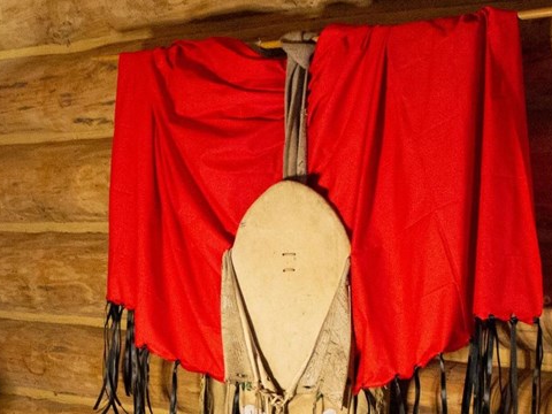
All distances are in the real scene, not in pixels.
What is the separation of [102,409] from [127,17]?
135cm

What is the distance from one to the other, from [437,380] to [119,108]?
1.23m

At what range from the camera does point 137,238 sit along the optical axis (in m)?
2.47

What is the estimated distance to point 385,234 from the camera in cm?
212

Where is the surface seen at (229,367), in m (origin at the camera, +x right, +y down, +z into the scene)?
(-0.13, 0.44, 2.29)

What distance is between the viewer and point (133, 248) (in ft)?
8.18

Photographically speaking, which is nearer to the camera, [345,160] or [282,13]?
[345,160]

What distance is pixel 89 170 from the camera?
2.95 metres

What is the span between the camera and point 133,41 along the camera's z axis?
2981 mm

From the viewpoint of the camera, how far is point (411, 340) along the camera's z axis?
6.81 ft

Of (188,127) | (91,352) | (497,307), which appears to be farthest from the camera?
(91,352)

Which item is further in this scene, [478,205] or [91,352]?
[91,352]

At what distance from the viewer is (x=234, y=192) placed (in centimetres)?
234

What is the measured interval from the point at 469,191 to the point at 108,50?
5.16ft

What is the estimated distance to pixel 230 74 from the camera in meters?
2.37

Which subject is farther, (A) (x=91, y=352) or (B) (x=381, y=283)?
(A) (x=91, y=352)

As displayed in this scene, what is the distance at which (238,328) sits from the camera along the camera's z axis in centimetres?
229

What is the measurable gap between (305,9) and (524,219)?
40.5 inches

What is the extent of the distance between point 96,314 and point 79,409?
355 millimetres

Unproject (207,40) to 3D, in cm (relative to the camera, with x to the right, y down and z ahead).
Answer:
(-20, -48, 245)

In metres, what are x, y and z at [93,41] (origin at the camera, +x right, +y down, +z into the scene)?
(-0.67, -0.60, 3.09)

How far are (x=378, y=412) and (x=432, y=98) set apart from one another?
33.1 inches

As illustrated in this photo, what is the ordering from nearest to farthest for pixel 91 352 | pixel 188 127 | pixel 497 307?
1. pixel 497 307
2. pixel 188 127
3. pixel 91 352
